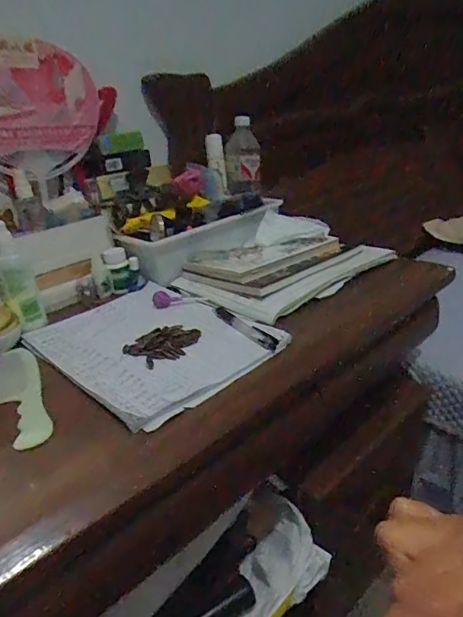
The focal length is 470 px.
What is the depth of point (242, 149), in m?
0.89
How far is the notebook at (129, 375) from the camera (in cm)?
57.7
